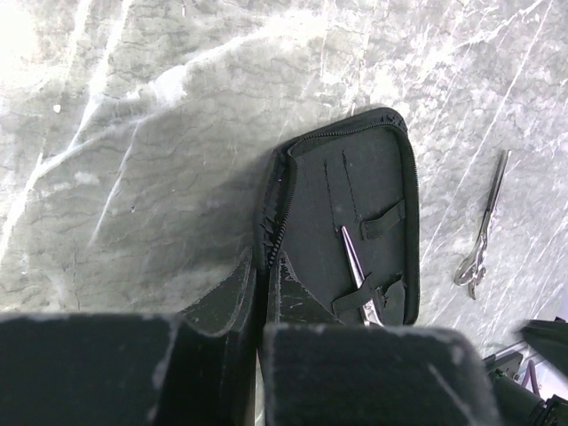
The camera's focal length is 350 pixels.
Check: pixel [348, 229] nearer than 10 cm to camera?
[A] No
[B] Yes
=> A
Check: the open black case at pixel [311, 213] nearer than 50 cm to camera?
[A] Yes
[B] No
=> A
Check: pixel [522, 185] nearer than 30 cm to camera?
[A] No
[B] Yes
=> A
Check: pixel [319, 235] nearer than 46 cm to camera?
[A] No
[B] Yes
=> B
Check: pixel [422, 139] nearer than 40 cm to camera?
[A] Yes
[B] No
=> A
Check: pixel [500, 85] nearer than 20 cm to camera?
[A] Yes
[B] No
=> B
